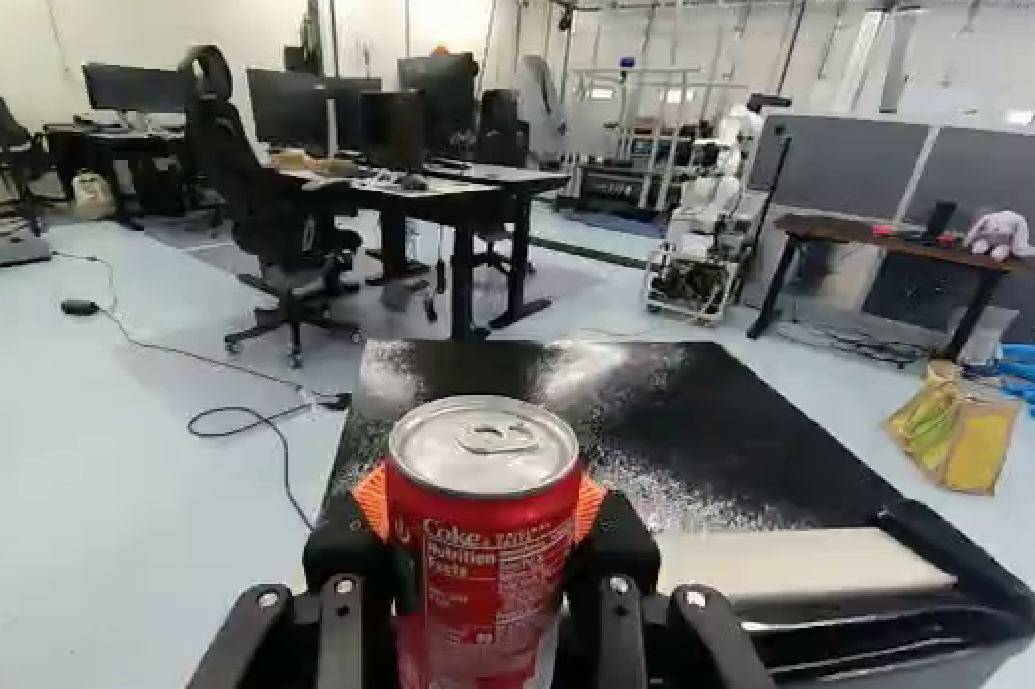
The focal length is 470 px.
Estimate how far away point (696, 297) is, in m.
2.930
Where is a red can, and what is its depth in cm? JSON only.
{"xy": [484, 585], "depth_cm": 12.9}
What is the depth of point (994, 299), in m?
2.519
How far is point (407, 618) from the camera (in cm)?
14.2
